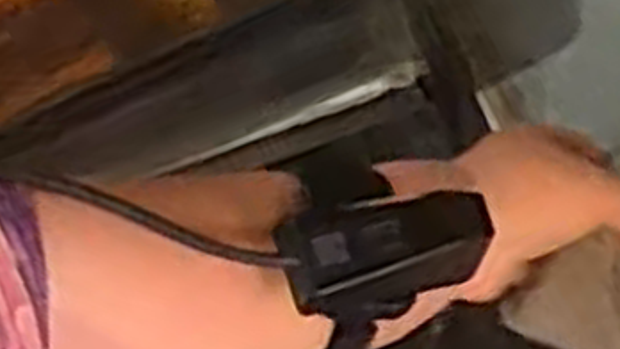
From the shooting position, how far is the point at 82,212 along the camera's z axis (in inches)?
17.19

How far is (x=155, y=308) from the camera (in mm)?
448

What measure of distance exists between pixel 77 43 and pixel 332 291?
0.339 m

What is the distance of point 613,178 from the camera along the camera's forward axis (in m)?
0.592

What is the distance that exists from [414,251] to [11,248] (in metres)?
0.130

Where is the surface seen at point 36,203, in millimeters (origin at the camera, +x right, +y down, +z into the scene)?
(-85, 9, 433)

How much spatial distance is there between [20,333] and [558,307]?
284 mm

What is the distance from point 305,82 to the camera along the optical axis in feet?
2.382

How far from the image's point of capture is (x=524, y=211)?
559mm

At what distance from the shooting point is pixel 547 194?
1.857ft

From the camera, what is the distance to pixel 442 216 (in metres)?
0.463

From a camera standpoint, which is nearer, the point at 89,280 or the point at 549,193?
the point at 89,280

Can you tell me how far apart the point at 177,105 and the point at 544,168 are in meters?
0.226

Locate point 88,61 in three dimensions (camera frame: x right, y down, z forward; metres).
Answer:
(-0.115, -0.058, 0.727)

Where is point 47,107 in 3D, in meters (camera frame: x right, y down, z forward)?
(-0.135, -0.034, 0.720)

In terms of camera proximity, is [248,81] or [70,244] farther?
[248,81]

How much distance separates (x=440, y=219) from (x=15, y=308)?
0.144 m

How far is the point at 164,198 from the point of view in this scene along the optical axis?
1.492 feet

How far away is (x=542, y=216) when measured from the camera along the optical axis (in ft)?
1.839

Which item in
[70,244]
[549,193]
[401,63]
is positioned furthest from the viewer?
[401,63]

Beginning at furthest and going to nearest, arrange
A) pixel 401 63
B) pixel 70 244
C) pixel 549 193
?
pixel 401 63
pixel 549 193
pixel 70 244
